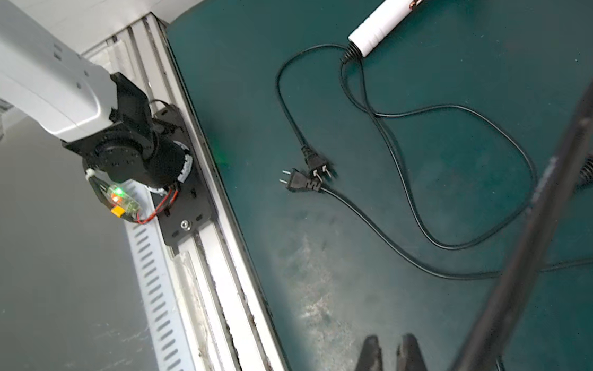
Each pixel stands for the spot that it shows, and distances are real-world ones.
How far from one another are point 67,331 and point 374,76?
49.6 centimetres

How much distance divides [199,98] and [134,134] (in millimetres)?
195

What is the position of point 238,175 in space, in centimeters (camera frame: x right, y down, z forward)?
(-7.1, -1.4, 52.3)

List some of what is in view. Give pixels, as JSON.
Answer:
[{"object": "cord", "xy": [575, 137]}]

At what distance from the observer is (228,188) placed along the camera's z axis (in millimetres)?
524

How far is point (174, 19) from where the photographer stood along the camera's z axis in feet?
2.357

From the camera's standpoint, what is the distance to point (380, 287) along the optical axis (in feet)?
1.301

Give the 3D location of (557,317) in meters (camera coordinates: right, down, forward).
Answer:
(0.256, 0.124, 0.313)

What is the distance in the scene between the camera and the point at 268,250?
0.469 m

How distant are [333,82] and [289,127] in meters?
0.089

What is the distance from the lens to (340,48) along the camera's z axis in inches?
20.66

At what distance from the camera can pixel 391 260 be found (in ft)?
1.311

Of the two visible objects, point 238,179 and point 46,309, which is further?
point 46,309

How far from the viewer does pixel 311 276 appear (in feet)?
1.429

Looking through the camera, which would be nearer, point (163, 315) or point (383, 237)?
point (383, 237)

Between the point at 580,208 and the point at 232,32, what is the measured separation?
1.865 feet

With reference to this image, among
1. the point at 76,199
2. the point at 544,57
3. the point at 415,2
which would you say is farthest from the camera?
the point at 76,199

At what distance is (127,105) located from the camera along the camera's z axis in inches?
16.54
